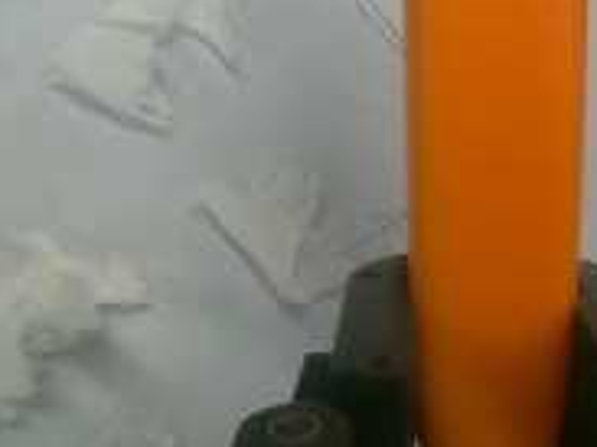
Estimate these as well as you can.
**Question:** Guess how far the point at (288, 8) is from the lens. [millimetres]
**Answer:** 223mm.

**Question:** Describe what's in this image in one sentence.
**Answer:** A black gripper holds a long, smooth orange object above a pale surface scattered with crumpled white pieces that look like paper or tissue.

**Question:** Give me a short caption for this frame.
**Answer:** Orange object in gripper over white scraps

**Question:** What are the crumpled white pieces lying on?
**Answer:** They're lying on a pale, greyish-white surface.

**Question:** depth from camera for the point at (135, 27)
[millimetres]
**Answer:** 224mm.

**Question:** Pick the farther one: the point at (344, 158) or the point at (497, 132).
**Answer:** The point at (344, 158).

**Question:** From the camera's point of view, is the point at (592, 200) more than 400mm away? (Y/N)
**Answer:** N.

